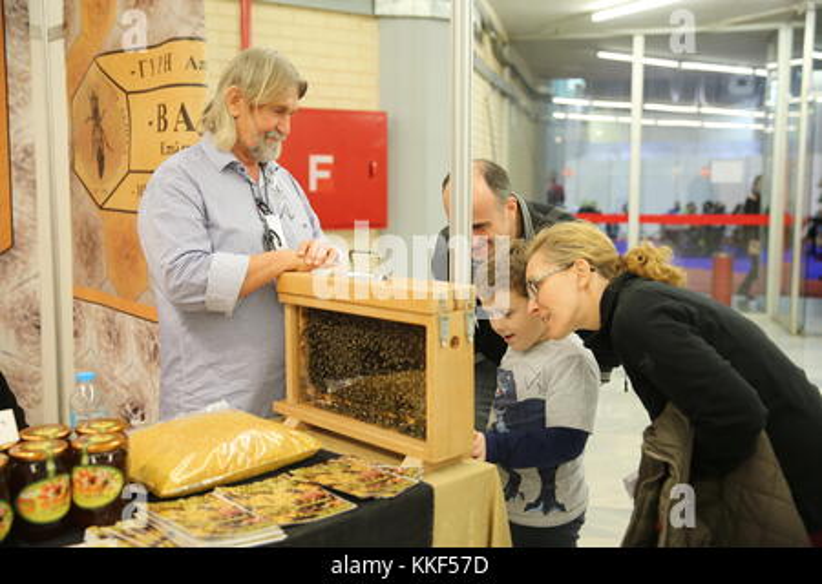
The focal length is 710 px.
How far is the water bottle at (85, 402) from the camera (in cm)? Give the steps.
Opposite edges: (86, 370), (86, 420)
Physical size ≈ 10.7 cm
Apparent size = 420 - 370 = 50 px
Depth = focal length × physical size / apparent size = 710 × 10.7 / 50 = 151.9 cm
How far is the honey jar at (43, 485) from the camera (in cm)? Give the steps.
Opposite edges: (37, 440), (43, 541)
Physical size ≈ 14.7 cm
Apparent size = √((43 - 37)² + (541 - 440)²) = 101 px
Depth = focal length × physical size / apparent size = 710 × 14.7 / 101 = 103.3 cm
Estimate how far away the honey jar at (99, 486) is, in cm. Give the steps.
Opposite edges: (98, 434), (98, 526)
Physical size ≈ 13.9 cm
Apparent size = 526 - 434 = 92 px
Depth = focal length × physical size / apparent size = 710 × 13.9 / 92 = 107.3 cm
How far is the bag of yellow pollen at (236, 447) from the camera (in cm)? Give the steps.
Opposite edges: (131, 479), (308, 434)
Physical size ≈ 32.1 cm
Apparent size = √((308 - 131)² + (479 - 434)²) = 183 px
Depth = focal length × physical size / apparent size = 710 × 32.1 / 183 = 124.5 cm
